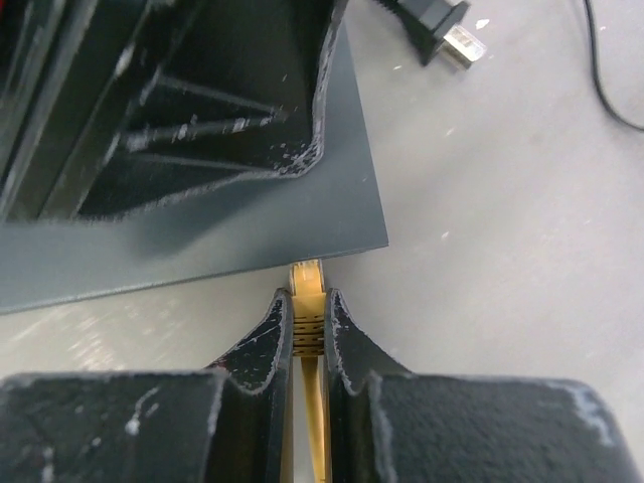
1. How far away does the point at (613, 347) sit from the point where this was shot? Use centimetres. Return JSON.
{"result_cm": 17.8}
2. How far away does the point at (89, 209) sit from the point where this was shot? Use centimetres. Return JSON.
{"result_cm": 7.2}
3. How far away does the point at (280, 24) sit from the point where this was shot? Use centimetres. Return JSON.
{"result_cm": 6.7}
4. How far away does the point at (454, 357) sit from the point where this was shot? Use centimetres. Return JSON.
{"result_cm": 16.3}
5. How far away does the point at (421, 22) sit from the point where this was shot? Use centimetres. Return JSON.
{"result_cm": 15.5}
6. How far away does the point at (313, 111) sit from the point where this was shot? Use centimetres. Return JSON.
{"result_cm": 10.0}
